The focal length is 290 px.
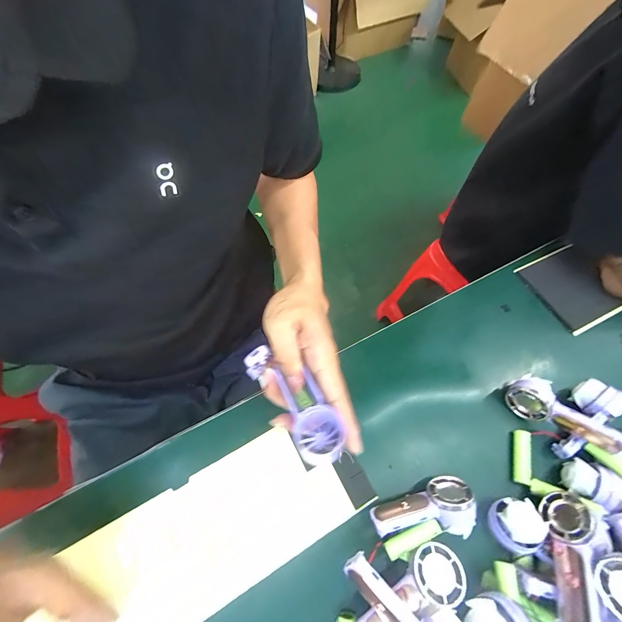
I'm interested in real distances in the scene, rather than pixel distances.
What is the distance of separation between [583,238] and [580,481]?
0.375 m

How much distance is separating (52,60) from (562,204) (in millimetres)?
640

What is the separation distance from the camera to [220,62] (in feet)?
0.623

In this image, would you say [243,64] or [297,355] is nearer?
[243,64]

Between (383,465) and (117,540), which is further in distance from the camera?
(383,465)

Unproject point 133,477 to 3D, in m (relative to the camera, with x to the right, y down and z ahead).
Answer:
(-0.180, 0.170, 0.292)

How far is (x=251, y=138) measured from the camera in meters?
0.241

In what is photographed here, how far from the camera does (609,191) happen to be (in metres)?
0.376

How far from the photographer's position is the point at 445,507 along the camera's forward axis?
0.250 m

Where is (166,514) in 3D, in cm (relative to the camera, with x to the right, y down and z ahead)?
(-13.2, 18.5, 26.2)

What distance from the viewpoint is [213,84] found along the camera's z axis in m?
0.197

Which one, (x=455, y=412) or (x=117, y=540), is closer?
(x=117, y=540)

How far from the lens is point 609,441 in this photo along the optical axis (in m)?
0.270

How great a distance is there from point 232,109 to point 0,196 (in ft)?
0.513

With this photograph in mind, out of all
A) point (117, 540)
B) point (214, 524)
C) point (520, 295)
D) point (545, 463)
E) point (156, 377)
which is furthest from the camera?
point (156, 377)

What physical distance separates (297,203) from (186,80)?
0.644 ft

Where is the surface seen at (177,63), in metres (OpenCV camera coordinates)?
(-0.081, -0.150, 0.175)

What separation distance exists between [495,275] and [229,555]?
47.0cm

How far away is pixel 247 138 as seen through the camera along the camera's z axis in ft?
0.786

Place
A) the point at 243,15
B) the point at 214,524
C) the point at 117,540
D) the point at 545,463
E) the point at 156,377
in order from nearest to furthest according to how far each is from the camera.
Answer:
the point at 243,15 < the point at 117,540 < the point at 214,524 < the point at 545,463 < the point at 156,377

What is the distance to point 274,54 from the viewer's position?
0.683 feet

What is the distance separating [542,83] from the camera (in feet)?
1.594

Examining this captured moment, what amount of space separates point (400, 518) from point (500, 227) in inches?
26.14
